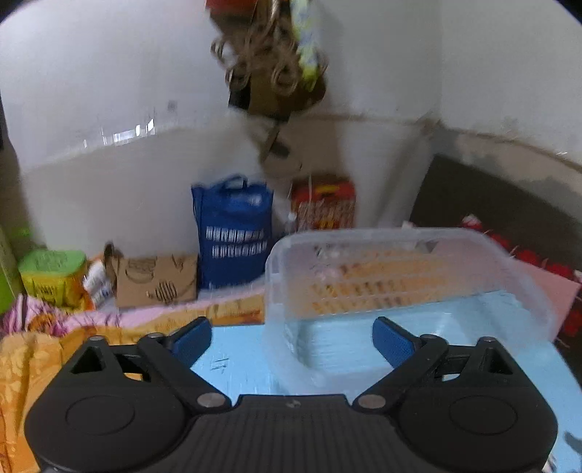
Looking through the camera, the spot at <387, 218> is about 126.3 cm away.
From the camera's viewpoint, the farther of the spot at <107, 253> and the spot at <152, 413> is the spot at <107, 253>.
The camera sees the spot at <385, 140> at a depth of 102.9 cm.
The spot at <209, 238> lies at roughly 83.0 cm from the camera.
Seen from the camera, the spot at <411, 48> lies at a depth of 82.8 cm.
